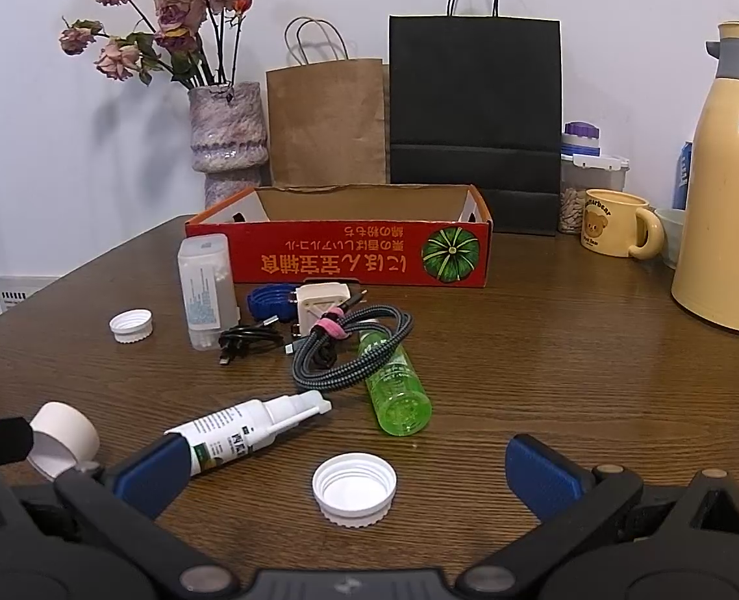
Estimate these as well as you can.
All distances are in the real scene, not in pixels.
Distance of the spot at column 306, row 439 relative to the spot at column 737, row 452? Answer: 11.2 in
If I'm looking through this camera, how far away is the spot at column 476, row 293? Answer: 19.1 in
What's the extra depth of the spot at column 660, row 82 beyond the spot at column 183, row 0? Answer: 3.7 in
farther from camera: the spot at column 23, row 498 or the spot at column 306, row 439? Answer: The spot at column 306, row 439
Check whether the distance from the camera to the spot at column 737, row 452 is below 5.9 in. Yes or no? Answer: No
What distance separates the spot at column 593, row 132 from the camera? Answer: 24.9 in
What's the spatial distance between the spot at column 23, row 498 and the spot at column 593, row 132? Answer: 29.5 in
